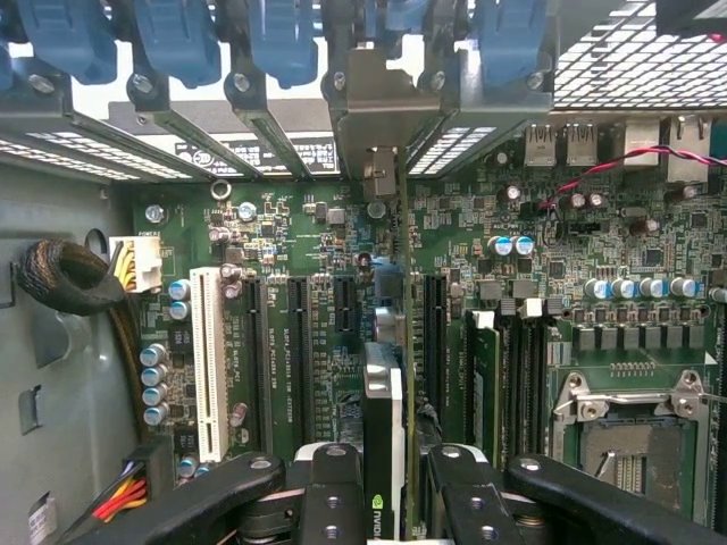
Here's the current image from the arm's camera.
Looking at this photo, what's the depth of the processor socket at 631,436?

Around 21.3 cm.

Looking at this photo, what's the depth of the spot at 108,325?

Around 19.4 cm.

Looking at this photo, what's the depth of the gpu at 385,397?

Around 12.7 cm.

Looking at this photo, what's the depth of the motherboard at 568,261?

Around 20.6 cm.

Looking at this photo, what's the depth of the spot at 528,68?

Around 8.6 cm.

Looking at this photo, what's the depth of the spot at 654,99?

Around 15.5 cm.

